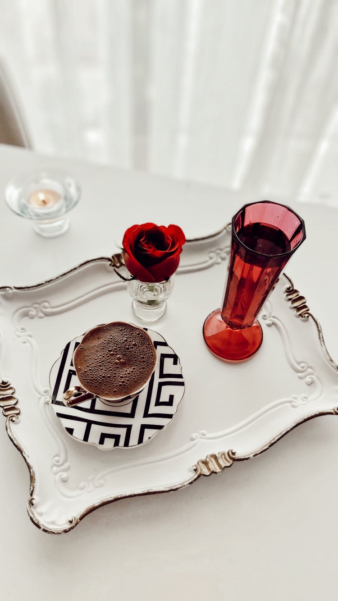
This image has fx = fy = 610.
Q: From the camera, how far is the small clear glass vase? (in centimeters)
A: 55.4
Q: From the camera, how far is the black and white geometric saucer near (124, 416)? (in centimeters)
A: 50.7
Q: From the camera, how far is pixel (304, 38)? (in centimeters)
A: 80.6
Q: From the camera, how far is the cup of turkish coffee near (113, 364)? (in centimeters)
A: 50.3
